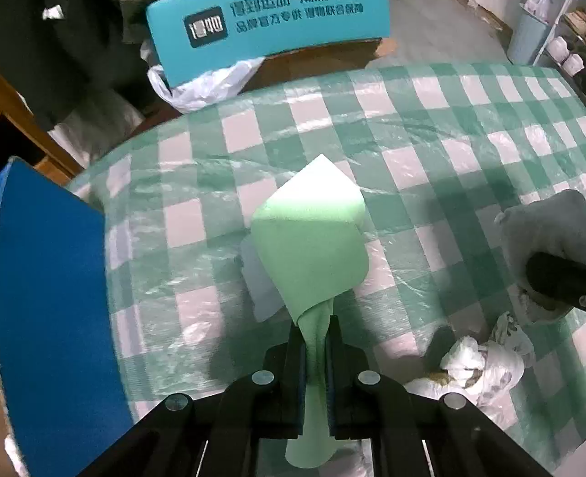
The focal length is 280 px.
Where along the depth axis is the teal box at pixel column 268, row 20, counting from the camera? Use a full sentence.
=> The z-distance from the camera to the teal box at pixel column 268, row 20 is 292 mm.
Find the distance between the spot at column 228, row 34 and the camera. Use a full sentence.
=> In camera coordinates, the spot at column 228, row 34 has a depth of 293 mm.
nearer the camera? the crumpled white plastic bag at pixel column 487, row 363 or the spot at column 292, row 411
Use a full sentence.
=> Between the crumpled white plastic bag at pixel column 487, row 363 and the spot at column 292, row 411, the one that comes first in depth is the spot at column 292, row 411.
